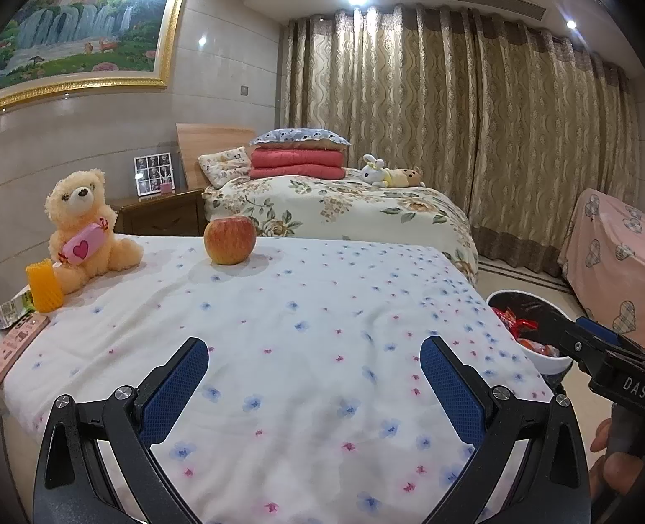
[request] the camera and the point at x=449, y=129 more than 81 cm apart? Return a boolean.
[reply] True
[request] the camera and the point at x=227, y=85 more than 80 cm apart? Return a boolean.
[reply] True
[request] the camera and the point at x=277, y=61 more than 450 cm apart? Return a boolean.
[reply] False
